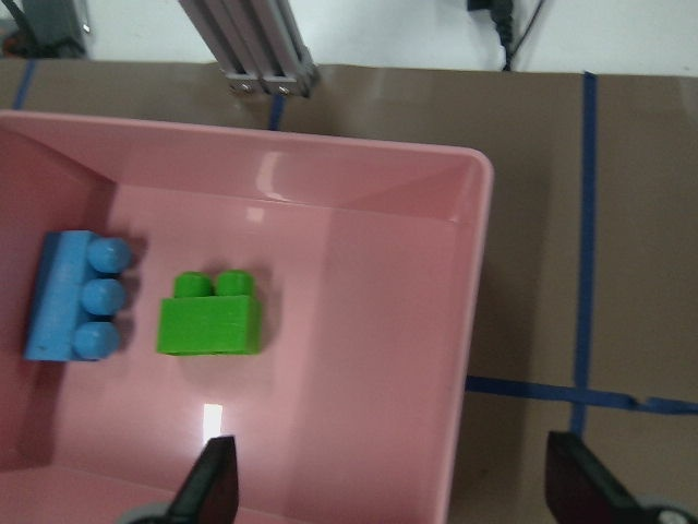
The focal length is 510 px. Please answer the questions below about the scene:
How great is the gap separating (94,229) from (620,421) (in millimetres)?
412

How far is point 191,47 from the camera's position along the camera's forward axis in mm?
527

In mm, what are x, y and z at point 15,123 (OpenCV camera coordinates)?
(-221, -91, 332)

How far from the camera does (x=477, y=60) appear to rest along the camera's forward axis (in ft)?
1.568

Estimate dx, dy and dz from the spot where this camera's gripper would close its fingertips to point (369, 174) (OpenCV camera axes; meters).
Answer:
(-0.001, -0.113, 0.156)

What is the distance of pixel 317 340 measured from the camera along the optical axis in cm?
36.5

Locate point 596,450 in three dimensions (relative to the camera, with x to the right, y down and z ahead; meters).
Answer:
(0.157, 0.121, 0.325)

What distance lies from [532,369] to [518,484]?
0.074m

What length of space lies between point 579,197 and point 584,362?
0.116 metres

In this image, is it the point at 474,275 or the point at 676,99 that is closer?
the point at 474,275

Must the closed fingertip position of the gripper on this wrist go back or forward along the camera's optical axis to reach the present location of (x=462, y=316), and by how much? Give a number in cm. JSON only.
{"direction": "forward", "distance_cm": 9.9}

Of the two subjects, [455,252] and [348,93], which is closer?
[455,252]

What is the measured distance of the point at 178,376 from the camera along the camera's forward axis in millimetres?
375

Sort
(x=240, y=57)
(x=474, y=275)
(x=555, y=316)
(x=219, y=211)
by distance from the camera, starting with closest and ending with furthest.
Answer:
(x=474, y=275), (x=555, y=316), (x=240, y=57), (x=219, y=211)

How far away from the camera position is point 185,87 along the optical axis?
432 mm

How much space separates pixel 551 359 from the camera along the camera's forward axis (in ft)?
1.116

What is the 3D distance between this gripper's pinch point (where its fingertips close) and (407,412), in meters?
0.191

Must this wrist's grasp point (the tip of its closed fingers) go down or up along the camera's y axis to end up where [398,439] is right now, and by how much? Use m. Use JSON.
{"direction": "down", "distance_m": 0.062}

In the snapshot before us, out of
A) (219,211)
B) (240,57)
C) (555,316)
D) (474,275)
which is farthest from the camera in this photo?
(219,211)

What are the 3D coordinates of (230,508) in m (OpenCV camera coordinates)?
(-0.033, 0.068, 0.139)

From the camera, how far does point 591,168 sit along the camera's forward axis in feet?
1.193

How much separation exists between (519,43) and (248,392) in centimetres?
38.5

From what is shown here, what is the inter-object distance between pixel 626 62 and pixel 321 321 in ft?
1.162

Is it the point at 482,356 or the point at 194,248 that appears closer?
the point at 482,356

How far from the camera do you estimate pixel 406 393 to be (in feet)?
1.139

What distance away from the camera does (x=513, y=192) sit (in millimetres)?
369

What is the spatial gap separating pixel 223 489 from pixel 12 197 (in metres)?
0.317
